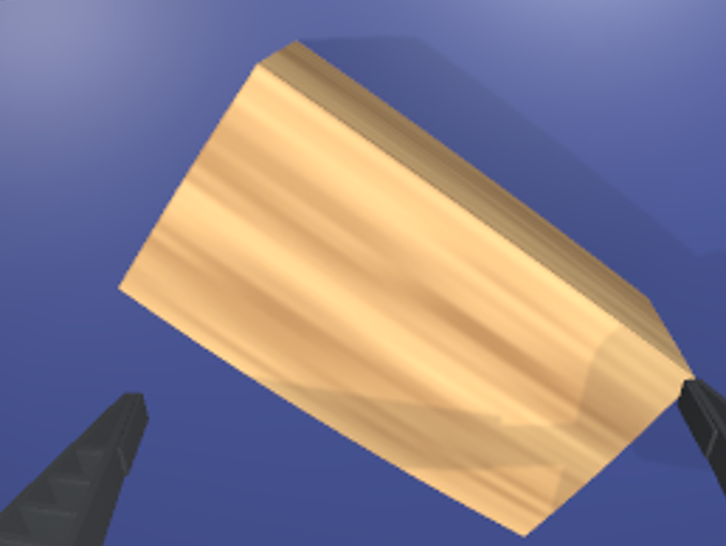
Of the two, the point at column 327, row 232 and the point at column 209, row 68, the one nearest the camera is the point at column 327, row 232.
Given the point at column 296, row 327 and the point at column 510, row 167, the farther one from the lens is the point at column 510, row 167.
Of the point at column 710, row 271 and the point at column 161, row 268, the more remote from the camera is the point at column 710, row 271.
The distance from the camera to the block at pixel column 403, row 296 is 5 inches.
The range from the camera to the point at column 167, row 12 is 6 inches.
